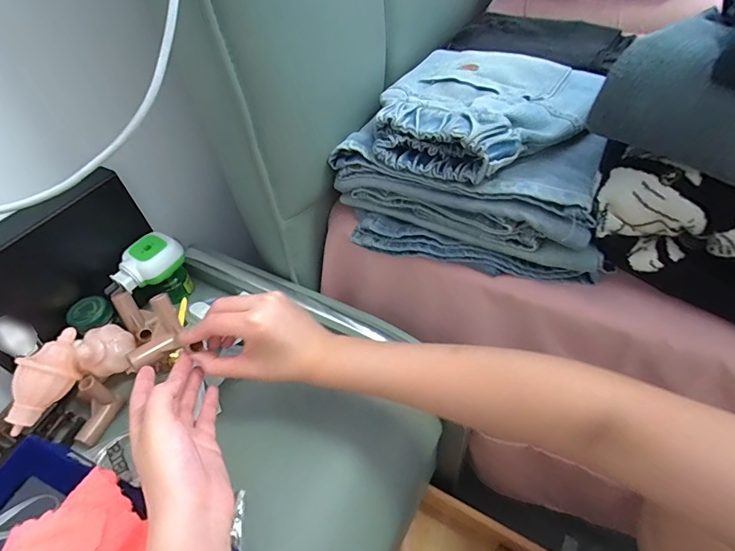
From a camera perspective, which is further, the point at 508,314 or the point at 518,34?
the point at 518,34

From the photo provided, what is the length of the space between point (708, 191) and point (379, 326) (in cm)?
30.6

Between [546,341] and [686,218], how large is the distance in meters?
0.162

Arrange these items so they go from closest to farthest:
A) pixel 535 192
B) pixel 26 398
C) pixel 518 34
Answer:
pixel 535 192
pixel 26 398
pixel 518 34

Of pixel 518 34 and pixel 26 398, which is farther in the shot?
pixel 518 34

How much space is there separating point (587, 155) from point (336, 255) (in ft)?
0.920

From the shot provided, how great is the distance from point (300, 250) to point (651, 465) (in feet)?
1.206

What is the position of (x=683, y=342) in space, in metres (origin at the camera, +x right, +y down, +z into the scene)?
(0.262, 0.056, 0.343)

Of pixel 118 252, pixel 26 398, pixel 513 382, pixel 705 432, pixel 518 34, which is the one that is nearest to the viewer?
pixel 705 432

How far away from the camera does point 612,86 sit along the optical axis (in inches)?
11.28

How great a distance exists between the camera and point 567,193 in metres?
0.330

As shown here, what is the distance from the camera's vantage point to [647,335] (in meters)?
0.354

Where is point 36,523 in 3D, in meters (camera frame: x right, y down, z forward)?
(-0.228, 0.172, 0.286)

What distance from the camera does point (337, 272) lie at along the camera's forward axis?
509mm

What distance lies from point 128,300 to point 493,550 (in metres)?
0.591

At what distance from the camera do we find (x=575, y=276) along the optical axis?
0.378 meters

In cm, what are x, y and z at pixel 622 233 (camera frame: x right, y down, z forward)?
(20.8, -3.4, 33.7)

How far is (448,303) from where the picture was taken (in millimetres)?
441

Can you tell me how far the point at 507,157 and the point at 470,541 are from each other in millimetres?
555

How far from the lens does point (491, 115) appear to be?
0.341 meters

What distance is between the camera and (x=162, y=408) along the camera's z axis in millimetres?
269

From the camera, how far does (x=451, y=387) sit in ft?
0.968

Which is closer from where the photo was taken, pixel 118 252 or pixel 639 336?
pixel 639 336
